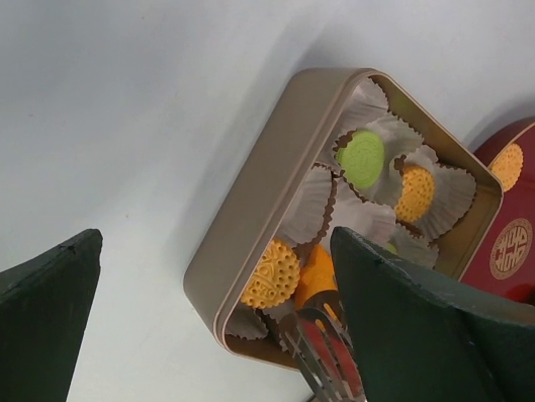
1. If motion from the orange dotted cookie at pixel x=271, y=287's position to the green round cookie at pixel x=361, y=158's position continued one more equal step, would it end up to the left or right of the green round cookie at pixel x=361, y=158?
right
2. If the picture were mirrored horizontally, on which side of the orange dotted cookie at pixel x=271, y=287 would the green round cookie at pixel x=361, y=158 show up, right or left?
left
